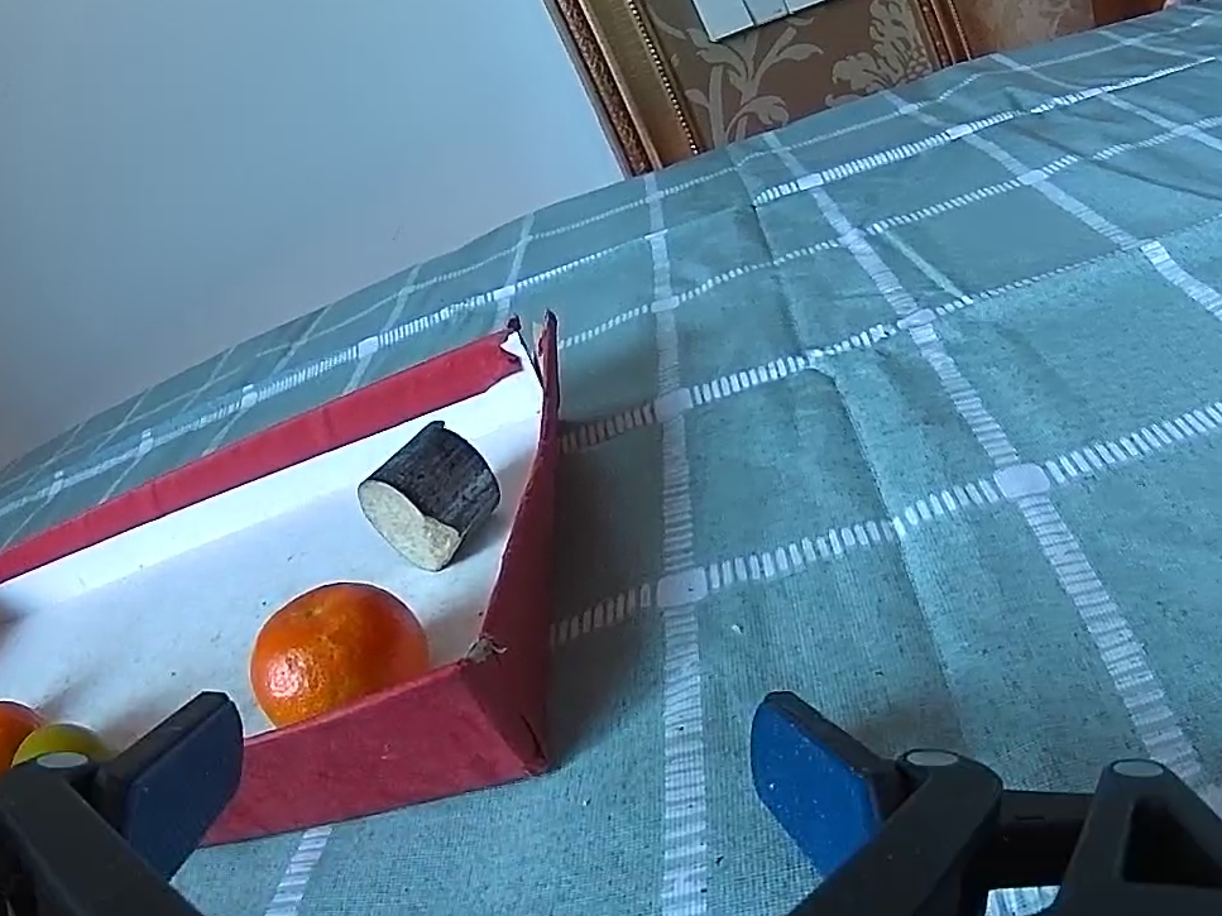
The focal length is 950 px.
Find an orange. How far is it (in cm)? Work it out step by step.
Position in the image: (335, 644)
Opposite edges: (250, 678), (412, 614)
Size in pixels = sqrt((412 - 250)^2 + (678 - 614)^2) = 174 px
True size: about 4.4 cm
Depth = focal length * true size / size in pixels = 950 * 4.4 / 174 = 24.0 cm
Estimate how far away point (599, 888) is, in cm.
16.3
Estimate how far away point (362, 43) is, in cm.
84.1
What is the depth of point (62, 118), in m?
0.848
